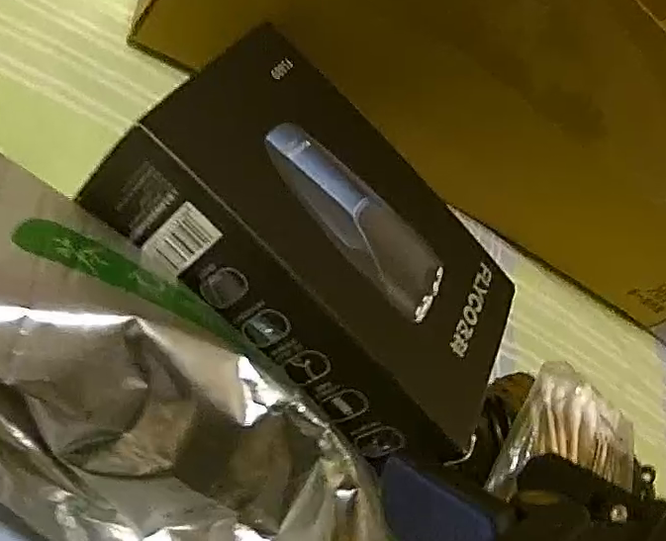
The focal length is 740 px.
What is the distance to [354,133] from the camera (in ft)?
0.762

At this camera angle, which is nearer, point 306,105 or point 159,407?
point 159,407

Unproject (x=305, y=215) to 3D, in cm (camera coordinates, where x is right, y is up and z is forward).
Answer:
(-0.7, 1.5, 20.0)

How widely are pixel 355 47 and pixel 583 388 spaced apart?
13.9cm

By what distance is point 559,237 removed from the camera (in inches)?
13.42

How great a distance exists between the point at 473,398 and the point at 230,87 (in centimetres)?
11.4

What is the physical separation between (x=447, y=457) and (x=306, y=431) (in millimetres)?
57

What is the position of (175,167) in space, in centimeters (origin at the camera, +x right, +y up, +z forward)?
(-3.9, 2.6, 18.1)

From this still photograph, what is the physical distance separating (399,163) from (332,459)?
10.9 cm

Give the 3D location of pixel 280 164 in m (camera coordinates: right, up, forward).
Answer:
(-0.014, 0.029, 0.203)

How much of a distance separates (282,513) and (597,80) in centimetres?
18.7

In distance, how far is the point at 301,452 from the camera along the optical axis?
16.4 centimetres

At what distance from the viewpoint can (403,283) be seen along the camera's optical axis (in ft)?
0.704

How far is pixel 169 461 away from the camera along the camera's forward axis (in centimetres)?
15.6

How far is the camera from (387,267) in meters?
0.213

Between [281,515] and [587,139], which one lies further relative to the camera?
[587,139]

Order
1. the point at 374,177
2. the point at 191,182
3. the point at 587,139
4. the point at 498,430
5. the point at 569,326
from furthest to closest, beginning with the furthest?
the point at 569,326 → the point at 587,139 → the point at 498,430 → the point at 374,177 → the point at 191,182

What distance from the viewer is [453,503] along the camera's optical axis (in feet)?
0.394

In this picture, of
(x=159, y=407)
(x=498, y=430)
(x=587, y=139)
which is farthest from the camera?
(x=587, y=139)

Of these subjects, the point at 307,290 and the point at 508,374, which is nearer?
the point at 307,290

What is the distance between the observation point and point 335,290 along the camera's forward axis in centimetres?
19.6

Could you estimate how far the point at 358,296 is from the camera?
0.657 feet

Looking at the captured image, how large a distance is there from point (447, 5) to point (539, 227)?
0.135 metres
